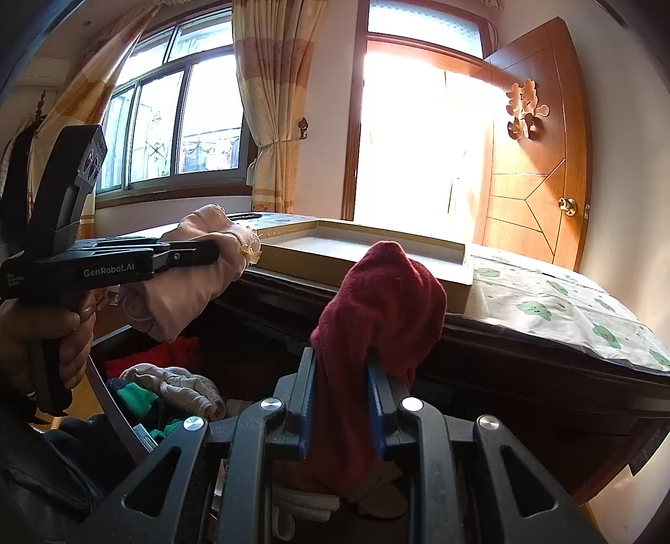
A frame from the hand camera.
Input: distance from camera to the point at (292, 245) (centimetres)? Round it. Number only.
Output: 41
Input: How far is the point at (506, 288) from me, looking through this camera (centimetres)? Round it. Number only.
Output: 30
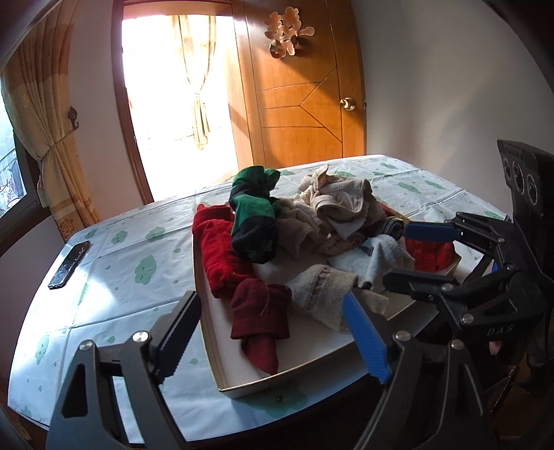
Input: distance from camera to the point at (394, 376) (centimetres)? Round it. Number only.
Output: 5
Input: How far is the point at (402, 182) from me, looking through this camera (centimetres)? Round it. Number only.
Output: 52
